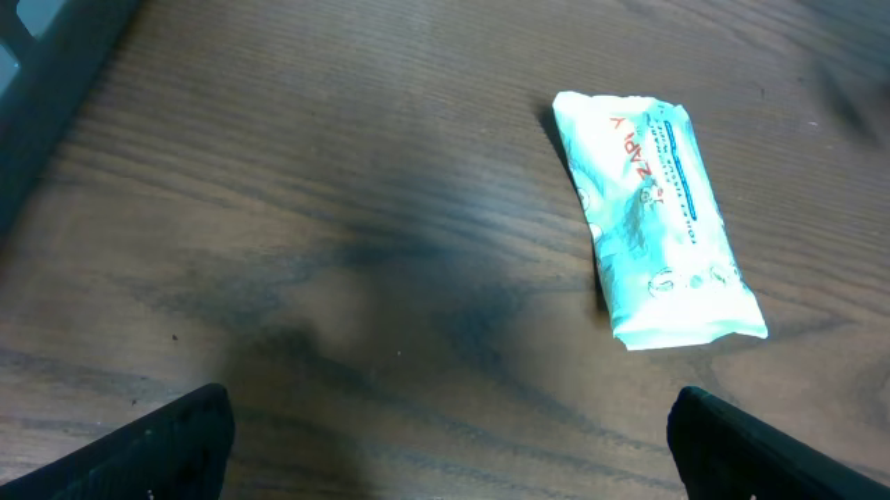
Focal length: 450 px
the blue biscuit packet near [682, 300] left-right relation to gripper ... right
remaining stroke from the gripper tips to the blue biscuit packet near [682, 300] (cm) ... 8.3
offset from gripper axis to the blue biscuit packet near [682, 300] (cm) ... right 9.5 and down 2.6
